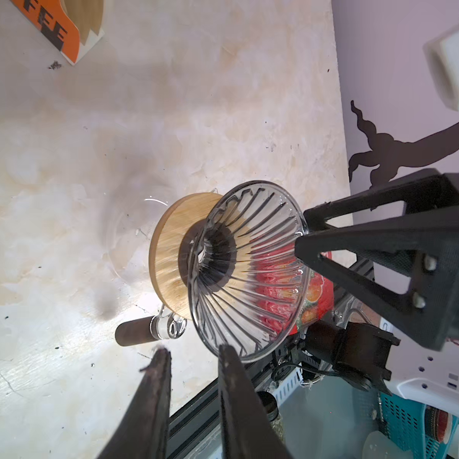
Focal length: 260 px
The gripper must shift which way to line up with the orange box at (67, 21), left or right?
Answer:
Left
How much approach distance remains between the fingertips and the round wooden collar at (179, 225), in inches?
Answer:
4.5 in
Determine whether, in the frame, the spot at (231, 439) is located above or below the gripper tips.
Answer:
Below
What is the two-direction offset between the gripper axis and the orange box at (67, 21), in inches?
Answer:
4.2 in left, then 5.2 in up
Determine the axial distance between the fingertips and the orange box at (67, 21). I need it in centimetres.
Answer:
21.0 cm
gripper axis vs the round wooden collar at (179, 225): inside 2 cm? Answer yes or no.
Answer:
Yes
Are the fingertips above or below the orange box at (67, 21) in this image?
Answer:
Below
